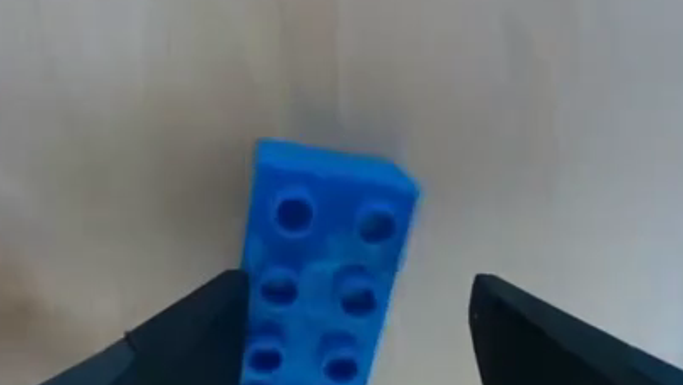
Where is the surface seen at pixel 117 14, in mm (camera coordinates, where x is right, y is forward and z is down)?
(-49, 117, -39)

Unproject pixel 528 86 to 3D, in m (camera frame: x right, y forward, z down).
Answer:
(0.047, 0.141, -0.026)

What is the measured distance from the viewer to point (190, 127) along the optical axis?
0.415 feet

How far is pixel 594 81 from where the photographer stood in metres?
0.145

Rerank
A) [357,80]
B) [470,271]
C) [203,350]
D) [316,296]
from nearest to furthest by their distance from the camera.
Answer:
1. [203,350]
2. [316,296]
3. [357,80]
4. [470,271]

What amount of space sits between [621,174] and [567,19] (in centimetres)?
4.6

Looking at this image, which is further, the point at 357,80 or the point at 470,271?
the point at 470,271

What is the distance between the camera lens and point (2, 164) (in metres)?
0.120

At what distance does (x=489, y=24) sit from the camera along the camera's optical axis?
135 millimetres

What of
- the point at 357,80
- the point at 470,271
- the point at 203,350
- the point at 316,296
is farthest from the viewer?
the point at 470,271

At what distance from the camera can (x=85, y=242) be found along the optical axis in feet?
0.424

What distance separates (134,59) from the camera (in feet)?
0.394

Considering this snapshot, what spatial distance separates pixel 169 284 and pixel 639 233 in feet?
0.431

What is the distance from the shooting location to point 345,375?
0.378ft

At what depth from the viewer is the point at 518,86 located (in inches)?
5.53

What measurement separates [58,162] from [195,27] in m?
0.045

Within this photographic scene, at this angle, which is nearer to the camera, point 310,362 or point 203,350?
point 203,350

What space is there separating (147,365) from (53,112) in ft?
0.260

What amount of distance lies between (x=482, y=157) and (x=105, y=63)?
0.094 m

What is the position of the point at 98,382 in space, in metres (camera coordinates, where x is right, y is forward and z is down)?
(-0.028, 0.060, 0.022)

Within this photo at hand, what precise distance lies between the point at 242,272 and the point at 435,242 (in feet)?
0.206

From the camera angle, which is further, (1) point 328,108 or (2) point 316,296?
(1) point 328,108

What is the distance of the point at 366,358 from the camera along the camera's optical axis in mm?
114
